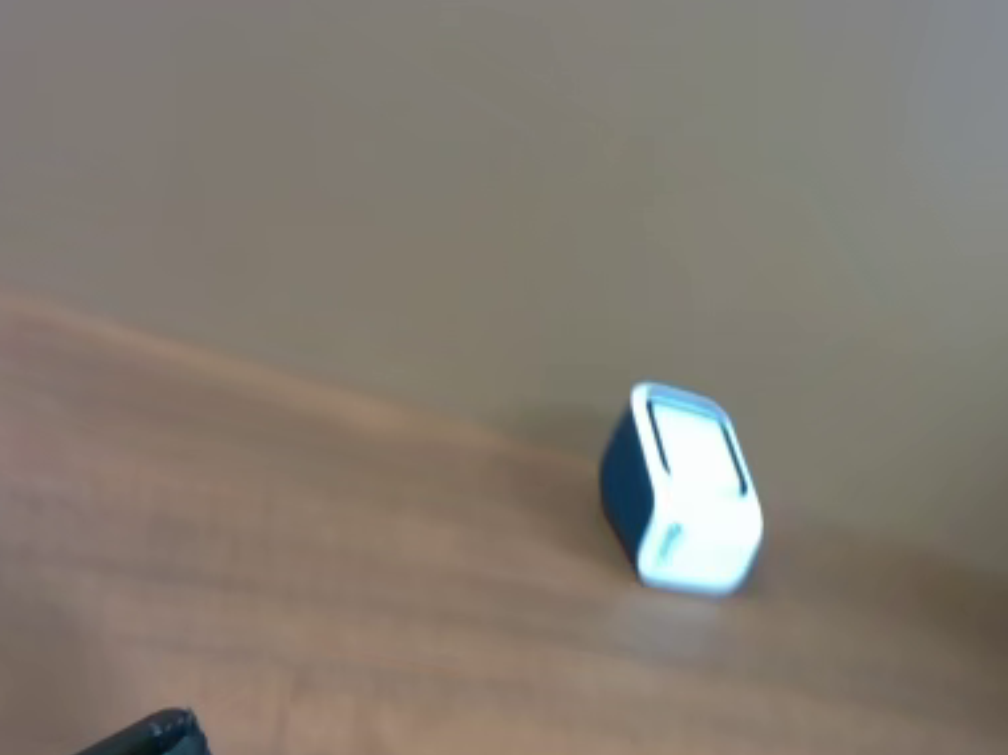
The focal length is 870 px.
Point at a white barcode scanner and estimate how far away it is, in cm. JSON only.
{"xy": [679, 501], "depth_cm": 55.1}
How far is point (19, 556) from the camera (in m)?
0.360
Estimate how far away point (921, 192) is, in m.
0.643
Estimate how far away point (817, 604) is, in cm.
64.6
